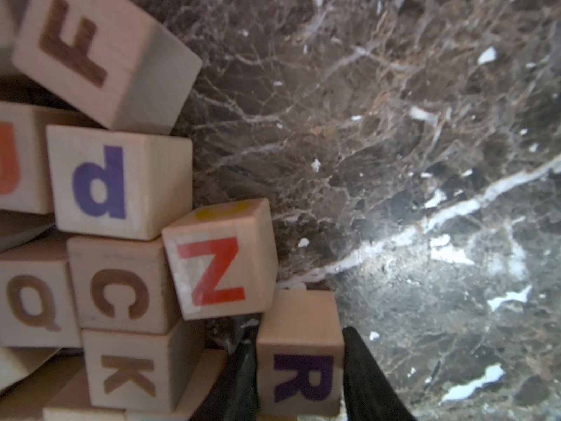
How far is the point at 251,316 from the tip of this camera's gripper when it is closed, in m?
0.025

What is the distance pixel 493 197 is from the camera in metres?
0.089

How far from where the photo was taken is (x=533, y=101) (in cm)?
8.0

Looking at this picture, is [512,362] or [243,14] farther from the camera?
[512,362]

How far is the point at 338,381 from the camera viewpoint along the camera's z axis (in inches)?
3.16

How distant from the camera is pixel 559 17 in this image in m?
0.073

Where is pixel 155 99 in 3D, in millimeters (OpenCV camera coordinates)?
(-39, -33, 76)

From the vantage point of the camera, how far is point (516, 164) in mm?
85

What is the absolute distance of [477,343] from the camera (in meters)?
0.104

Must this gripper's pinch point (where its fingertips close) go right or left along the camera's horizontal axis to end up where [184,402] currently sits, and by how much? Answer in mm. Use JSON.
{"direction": "left", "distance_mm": 42}

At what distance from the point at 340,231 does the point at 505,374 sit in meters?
0.104

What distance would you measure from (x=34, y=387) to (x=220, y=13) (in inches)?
6.37

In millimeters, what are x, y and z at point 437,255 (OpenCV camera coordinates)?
(67, 18, 97)

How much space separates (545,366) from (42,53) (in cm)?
21.8

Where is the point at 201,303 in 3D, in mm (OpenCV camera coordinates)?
(-25, 28, 78)

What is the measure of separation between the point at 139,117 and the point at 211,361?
96mm

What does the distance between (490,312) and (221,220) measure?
12.2 cm

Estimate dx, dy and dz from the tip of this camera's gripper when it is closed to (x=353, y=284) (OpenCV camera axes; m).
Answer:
(0.026, -0.018, 0.007)

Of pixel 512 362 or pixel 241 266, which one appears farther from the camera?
pixel 512 362

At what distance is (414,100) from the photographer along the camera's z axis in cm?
8.4

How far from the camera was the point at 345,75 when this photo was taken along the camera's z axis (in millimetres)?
85

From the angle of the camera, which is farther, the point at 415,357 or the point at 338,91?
the point at 415,357

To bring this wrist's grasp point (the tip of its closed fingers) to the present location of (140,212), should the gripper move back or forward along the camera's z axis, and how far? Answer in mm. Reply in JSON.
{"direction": "back", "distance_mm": 24}

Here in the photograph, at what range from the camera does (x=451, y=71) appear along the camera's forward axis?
0.265 feet
